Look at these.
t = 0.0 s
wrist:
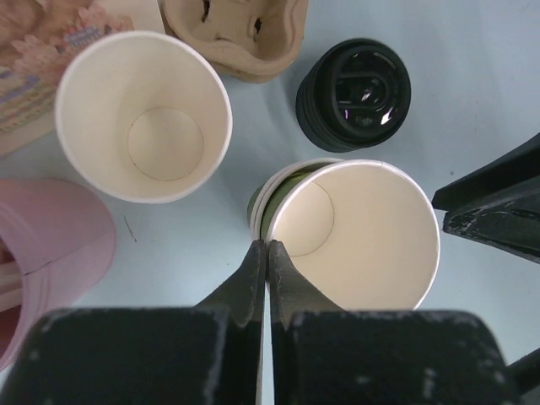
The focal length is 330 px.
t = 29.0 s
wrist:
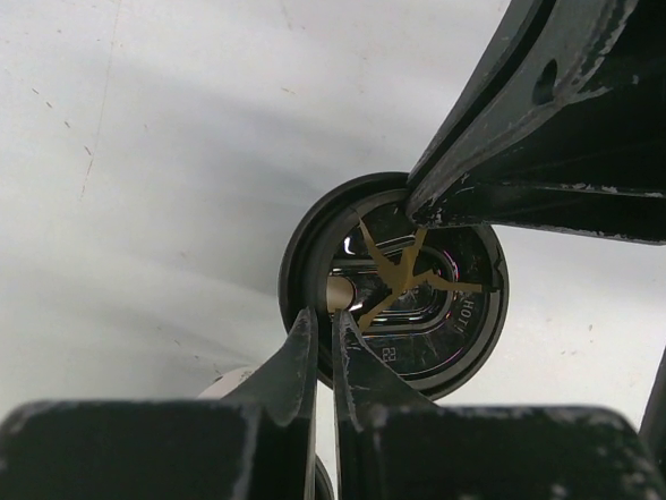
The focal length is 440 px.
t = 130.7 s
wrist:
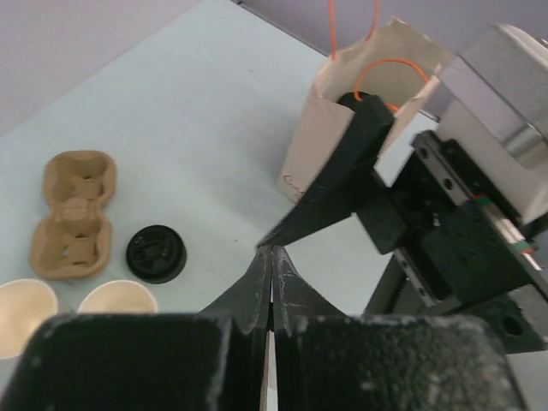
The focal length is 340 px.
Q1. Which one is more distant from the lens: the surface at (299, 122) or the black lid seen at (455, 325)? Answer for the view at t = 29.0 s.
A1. The surface at (299, 122)

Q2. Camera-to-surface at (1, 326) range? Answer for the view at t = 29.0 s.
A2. 0.261 m

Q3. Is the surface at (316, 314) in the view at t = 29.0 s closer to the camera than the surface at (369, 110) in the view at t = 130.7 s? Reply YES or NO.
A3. YES

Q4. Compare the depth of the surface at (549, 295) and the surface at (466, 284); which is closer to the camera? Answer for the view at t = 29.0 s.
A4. The surface at (466, 284)

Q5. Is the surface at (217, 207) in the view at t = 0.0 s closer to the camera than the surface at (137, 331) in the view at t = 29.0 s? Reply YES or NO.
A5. NO

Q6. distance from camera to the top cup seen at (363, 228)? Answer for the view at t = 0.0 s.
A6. 0.204 m

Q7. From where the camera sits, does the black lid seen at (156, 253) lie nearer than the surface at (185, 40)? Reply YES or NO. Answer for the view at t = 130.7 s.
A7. YES

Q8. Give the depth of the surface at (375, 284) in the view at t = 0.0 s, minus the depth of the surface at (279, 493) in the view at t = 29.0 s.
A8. 0.134 m

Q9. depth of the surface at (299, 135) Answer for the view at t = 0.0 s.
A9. 0.322 m

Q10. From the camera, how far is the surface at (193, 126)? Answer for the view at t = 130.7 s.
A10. 0.670 m

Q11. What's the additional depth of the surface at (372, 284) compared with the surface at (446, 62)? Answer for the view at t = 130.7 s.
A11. 0.107 m

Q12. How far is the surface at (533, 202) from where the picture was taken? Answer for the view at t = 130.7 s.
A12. 0.134 m

